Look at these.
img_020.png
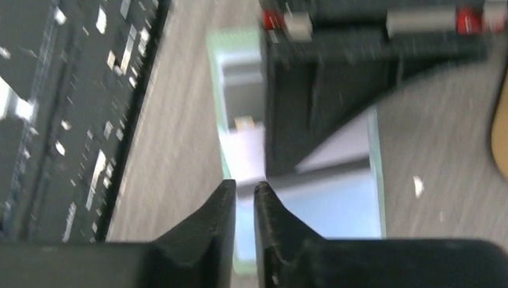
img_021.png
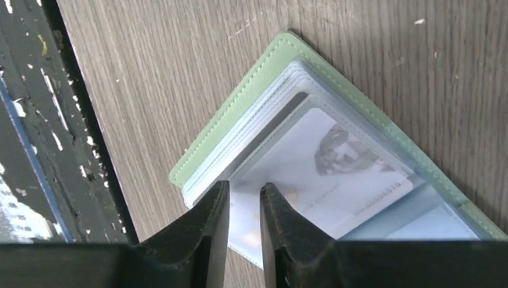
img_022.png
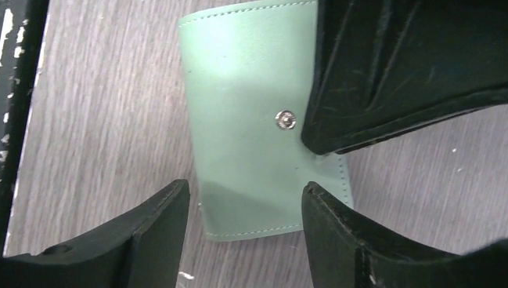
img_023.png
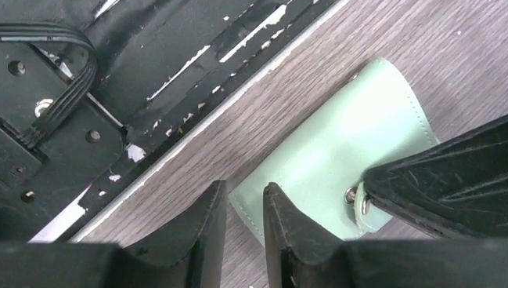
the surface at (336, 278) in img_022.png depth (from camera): 0.091 m.
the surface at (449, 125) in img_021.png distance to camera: 0.133 m.
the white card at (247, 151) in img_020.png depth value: 0.224 m.
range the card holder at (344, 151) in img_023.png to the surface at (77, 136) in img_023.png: 0.127 m.
